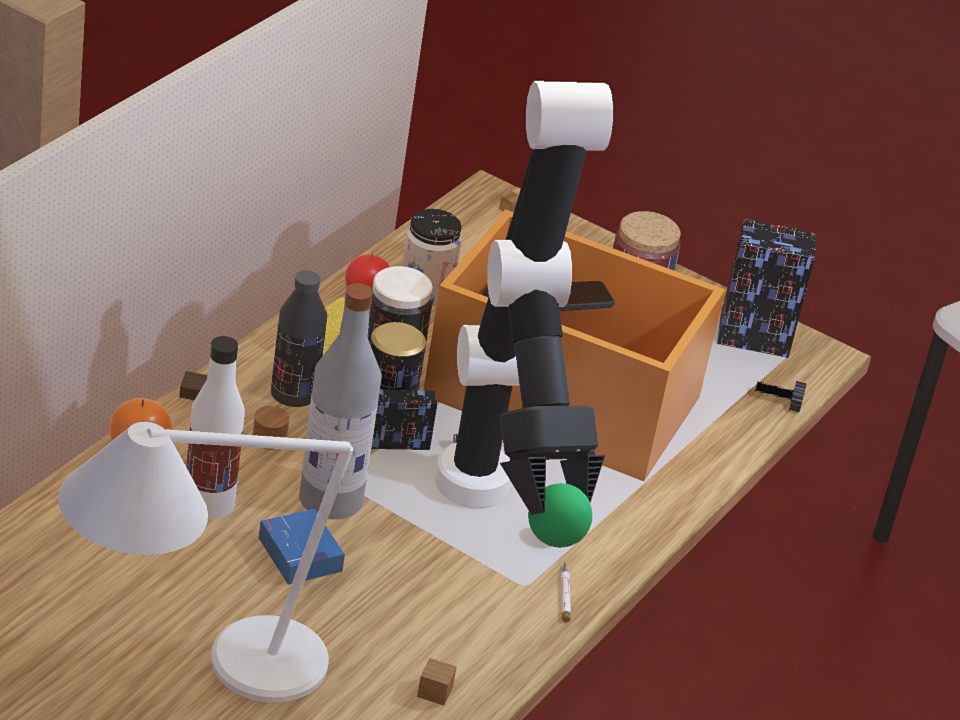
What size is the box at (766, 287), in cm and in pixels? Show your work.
Actual size ~ 17.1 cm
Endpoints: (752, 350), (781, 226)
Size in the image = sqrt((781 - 752)**2 + (350 - 226)**2) = 127 px
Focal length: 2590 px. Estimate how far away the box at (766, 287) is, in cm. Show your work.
Distance = focal length * actual size / size in the image = 2590 * 17.1 / 127 = 348.7 cm
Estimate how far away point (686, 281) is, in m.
3.202
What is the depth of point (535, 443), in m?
2.636
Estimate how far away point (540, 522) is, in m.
2.653
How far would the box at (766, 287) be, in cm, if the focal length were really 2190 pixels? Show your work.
Distance = focal length * actual size / size in the image = 2190 * 17.1 / 127 = 294.9 cm
